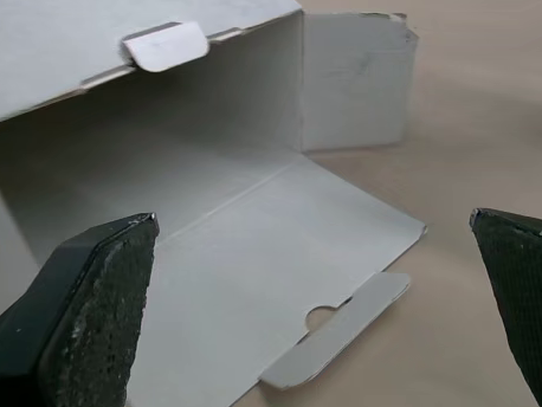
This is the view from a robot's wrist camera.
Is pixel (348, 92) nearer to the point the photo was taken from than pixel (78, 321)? no
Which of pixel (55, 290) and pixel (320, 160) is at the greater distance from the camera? pixel (320, 160)
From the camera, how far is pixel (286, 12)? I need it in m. roughly 0.215 meters
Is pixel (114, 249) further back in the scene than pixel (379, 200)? no
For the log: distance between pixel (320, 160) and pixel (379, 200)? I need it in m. roughly 0.047 meters
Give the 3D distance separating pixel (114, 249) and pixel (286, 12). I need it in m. roughly 0.172 meters
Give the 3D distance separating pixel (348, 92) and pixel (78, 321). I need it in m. roughly 0.216 meters
